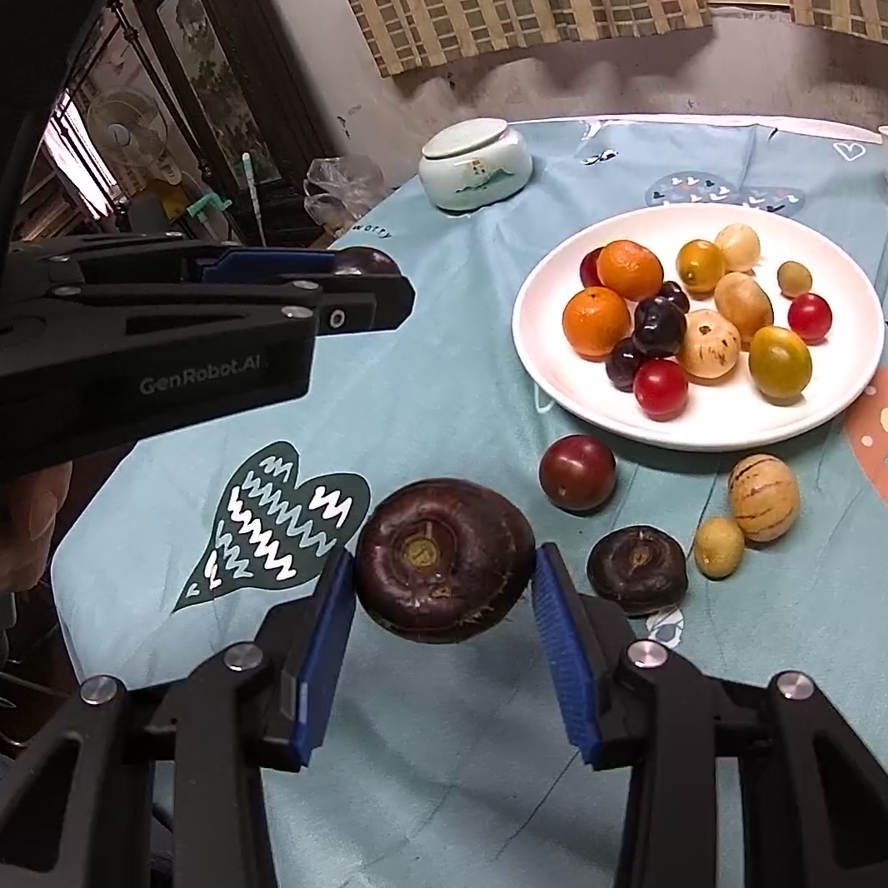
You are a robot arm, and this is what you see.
camera proximity the red plum near [576, 472] vs the striped melon fruit near [765, 500]: The striped melon fruit
lens-to-small yellow fruit near [720, 546] distance: 205 mm
the red plum near [576, 472] est. width: 41 mm
